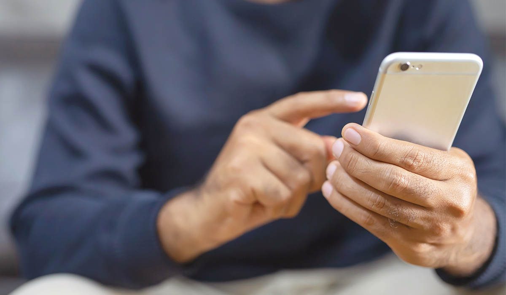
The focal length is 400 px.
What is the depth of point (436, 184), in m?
0.268
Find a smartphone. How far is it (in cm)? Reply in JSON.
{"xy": [423, 96], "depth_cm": 27.2}
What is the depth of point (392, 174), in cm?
26.2
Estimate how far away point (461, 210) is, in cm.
27.5
